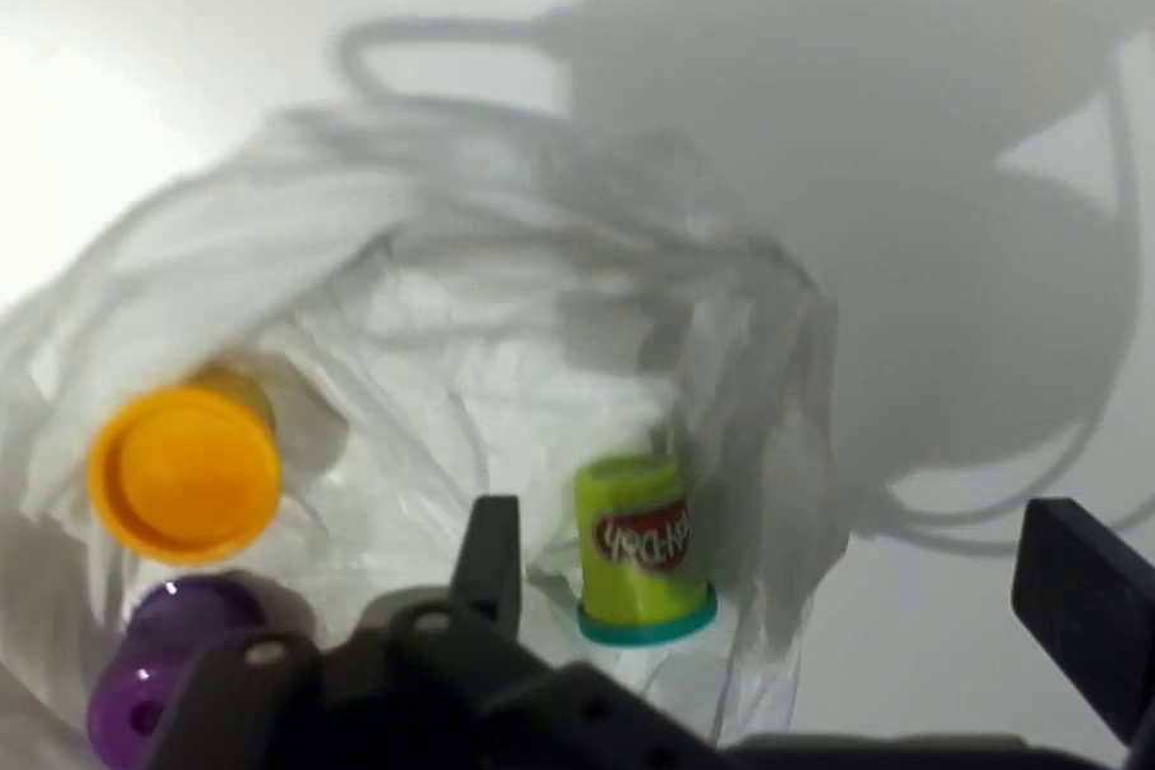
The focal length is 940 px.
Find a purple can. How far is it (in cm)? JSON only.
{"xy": [159, 654], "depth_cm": 27.4}
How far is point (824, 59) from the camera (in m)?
0.32
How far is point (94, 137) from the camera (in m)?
0.28
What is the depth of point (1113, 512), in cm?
40.7
